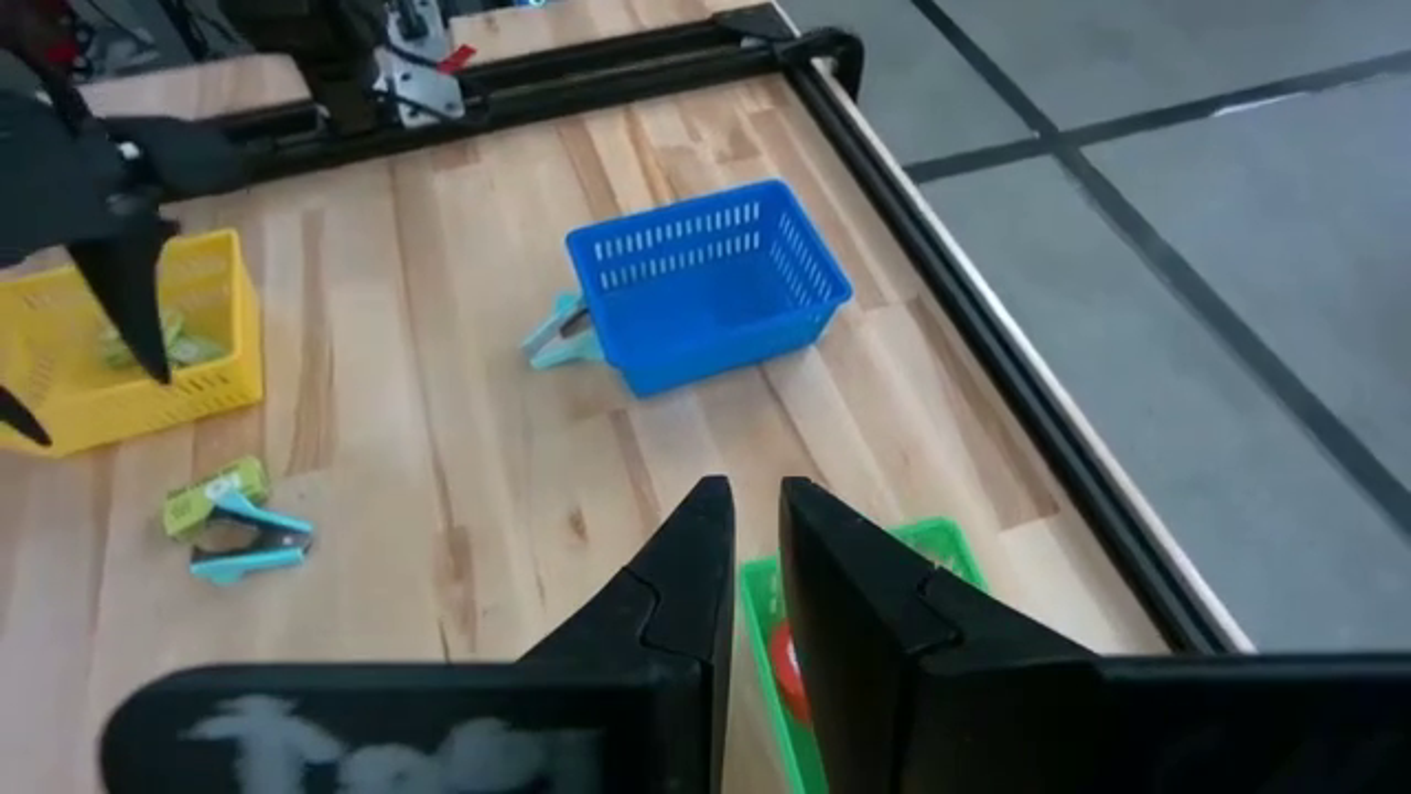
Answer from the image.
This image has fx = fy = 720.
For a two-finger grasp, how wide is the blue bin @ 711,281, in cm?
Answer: 15.6
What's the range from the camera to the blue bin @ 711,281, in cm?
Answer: 51.5
